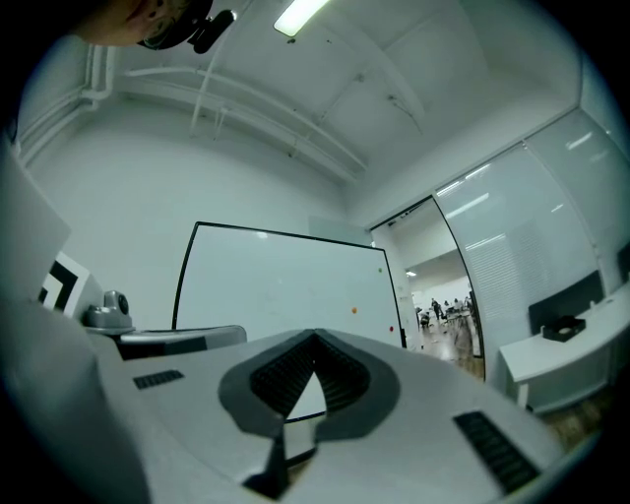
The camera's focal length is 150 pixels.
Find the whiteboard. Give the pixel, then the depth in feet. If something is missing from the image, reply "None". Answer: 285,285, 2.2 ft
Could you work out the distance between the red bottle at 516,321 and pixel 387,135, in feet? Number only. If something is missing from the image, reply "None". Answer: None
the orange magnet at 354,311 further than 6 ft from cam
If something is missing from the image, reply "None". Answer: No.
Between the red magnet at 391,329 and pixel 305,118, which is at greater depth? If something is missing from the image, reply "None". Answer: pixel 305,118
